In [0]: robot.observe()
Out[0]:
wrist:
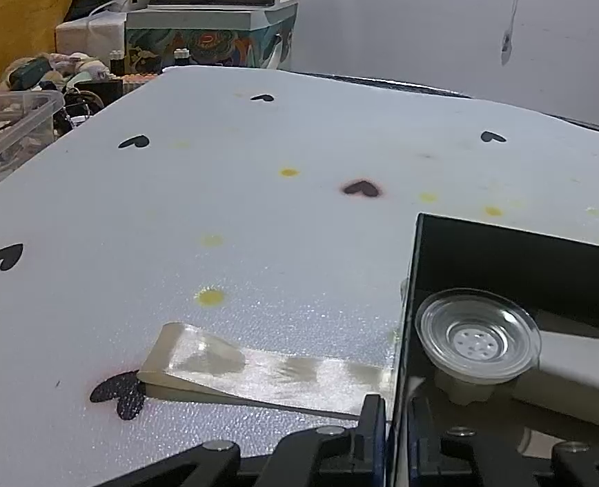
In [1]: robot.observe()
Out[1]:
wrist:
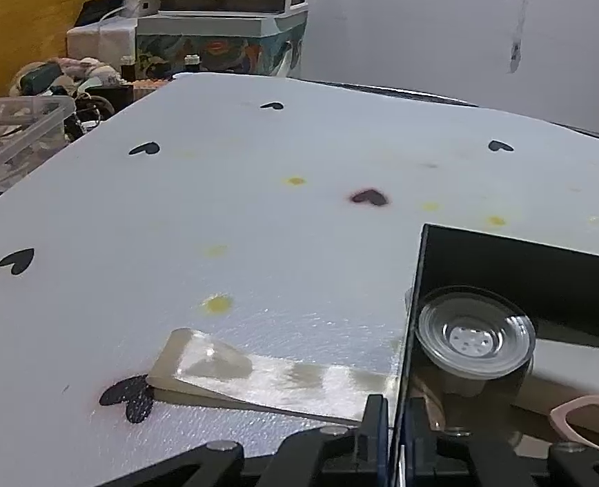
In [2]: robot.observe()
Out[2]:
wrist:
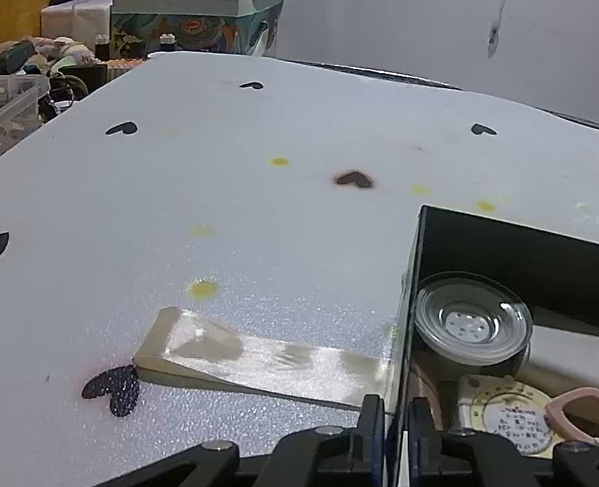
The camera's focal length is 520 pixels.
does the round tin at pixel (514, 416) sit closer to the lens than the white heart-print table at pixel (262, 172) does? Yes
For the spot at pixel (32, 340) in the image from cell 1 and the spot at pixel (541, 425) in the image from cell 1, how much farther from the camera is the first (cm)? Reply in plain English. Something like 4.8 centimeters.
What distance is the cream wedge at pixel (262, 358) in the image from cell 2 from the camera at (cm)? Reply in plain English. I'd estimate 23.5 centimeters.
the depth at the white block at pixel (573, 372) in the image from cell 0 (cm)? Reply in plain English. Roughly 19.8 centimeters from the viewpoint.
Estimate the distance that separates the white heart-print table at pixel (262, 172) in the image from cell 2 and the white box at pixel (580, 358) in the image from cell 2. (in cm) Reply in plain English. Approximately 26.2 centimeters.
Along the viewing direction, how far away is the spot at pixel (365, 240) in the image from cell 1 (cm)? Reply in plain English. Depth: 34.4 centimeters.
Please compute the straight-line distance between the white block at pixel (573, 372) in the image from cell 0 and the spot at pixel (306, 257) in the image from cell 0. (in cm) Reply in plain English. Somewhere around 17.1 centimeters.
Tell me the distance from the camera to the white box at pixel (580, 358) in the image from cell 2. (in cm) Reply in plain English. 20.5 centimeters.
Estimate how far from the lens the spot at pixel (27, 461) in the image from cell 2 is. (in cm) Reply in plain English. I'd say 18.2 centimeters.
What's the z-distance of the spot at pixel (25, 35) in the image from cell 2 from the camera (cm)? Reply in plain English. I'd say 104.7 centimeters.
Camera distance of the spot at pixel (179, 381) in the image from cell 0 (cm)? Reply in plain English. It's roughly 22.6 centimeters from the lens.
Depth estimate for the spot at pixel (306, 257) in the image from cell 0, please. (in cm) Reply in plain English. 31.6 centimeters or so.
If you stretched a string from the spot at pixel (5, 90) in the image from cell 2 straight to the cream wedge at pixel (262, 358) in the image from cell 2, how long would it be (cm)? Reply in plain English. That's roughly 57.4 centimeters.
